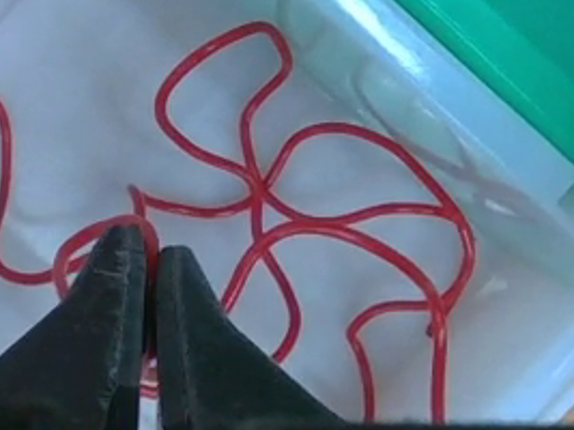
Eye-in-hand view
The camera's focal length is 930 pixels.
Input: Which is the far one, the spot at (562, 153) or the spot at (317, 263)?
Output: the spot at (317, 263)
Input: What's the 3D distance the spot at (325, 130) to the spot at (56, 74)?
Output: 7 centimetres
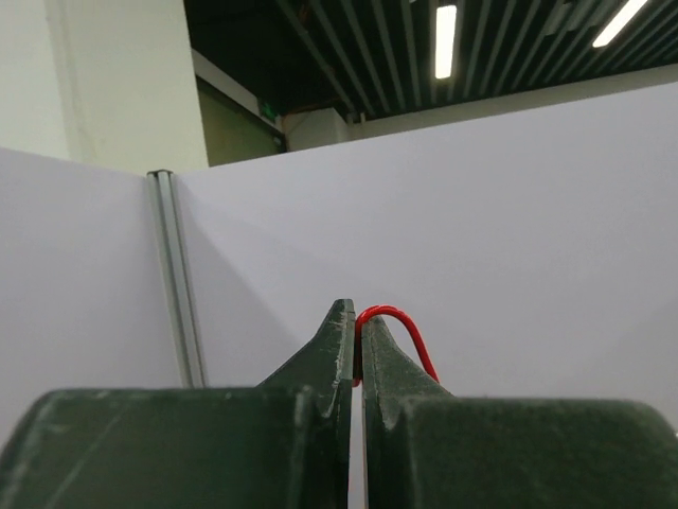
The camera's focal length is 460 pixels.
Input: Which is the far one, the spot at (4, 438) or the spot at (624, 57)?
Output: the spot at (624, 57)
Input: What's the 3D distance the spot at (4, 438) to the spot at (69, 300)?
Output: 16 centimetres
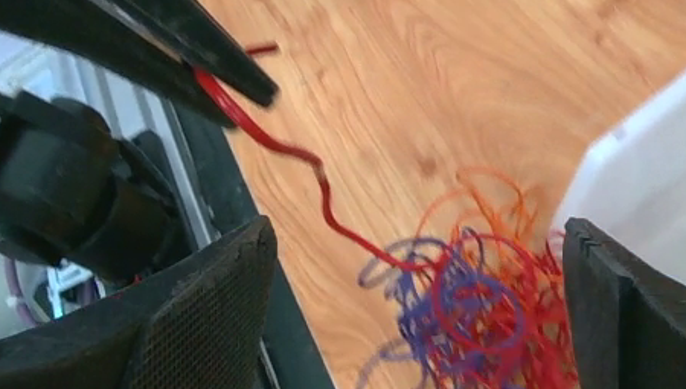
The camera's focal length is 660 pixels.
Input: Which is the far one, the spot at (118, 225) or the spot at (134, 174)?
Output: the spot at (134, 174)
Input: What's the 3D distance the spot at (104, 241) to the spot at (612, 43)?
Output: 35 centimetres
